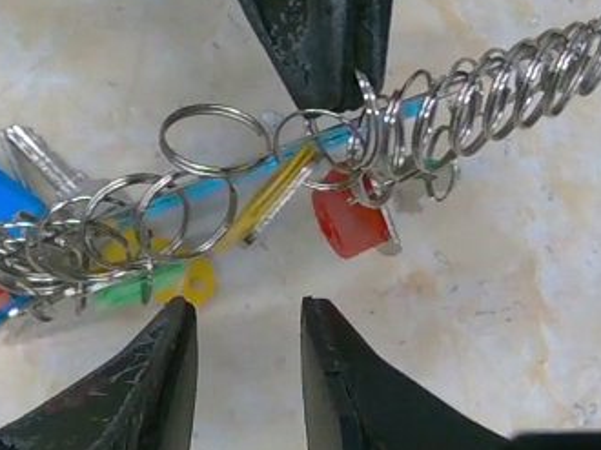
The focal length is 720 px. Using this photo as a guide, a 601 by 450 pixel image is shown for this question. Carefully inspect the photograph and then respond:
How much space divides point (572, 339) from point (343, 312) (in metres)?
0.100

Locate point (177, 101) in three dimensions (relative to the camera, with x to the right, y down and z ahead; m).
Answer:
(-0.046, -0.046, 0.262)

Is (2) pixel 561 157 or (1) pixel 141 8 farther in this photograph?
(2) pixel 561 157

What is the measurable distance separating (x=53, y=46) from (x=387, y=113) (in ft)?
0.542

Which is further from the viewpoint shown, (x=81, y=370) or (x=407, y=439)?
(x=81, y=370)

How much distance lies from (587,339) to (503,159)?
8.2cm

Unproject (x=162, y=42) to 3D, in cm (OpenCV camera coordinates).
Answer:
(-5.1, -6.8, 26.3)

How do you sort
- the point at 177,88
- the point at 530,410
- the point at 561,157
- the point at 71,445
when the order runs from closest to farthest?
the point at 71,445 < the point at 177,88 < the point at 530,410 < the point at 561,157

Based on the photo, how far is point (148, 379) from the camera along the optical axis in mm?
96

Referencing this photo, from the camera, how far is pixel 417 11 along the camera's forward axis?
29.6 cm

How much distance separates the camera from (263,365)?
0.258 metres

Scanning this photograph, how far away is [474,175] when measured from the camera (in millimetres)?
293

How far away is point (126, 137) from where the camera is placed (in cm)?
25.4

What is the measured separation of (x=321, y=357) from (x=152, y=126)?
16.9 cm

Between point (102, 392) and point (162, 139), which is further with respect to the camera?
point (162, 139)

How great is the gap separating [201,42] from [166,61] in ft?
0.050

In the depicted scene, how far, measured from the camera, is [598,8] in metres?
0.323

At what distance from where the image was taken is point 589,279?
302 millimetres

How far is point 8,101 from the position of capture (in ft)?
0.801

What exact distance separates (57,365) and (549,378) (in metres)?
0.189

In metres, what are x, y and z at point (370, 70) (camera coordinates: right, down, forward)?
(0.012, -0.028, 0.128)

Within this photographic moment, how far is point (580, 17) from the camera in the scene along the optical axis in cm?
31.9

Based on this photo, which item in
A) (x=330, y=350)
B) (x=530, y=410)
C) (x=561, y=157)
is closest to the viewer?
(x=330, y=350)
